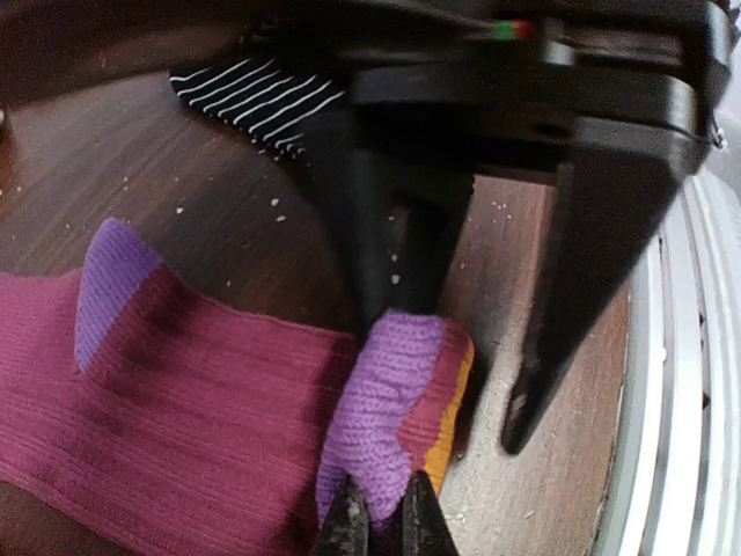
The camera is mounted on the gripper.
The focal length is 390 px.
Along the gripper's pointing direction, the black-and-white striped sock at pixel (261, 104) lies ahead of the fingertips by 0.146 metres.
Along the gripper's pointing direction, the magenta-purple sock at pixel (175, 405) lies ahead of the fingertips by 0.013 metres.
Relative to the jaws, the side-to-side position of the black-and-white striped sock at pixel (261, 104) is 0.068 metres left.
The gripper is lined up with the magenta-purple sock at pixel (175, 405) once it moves 0.062 metres left and 0.013 metres up.
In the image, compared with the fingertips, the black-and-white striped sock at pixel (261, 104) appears higher.
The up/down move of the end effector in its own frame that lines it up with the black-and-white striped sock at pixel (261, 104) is 0.098 metres up.
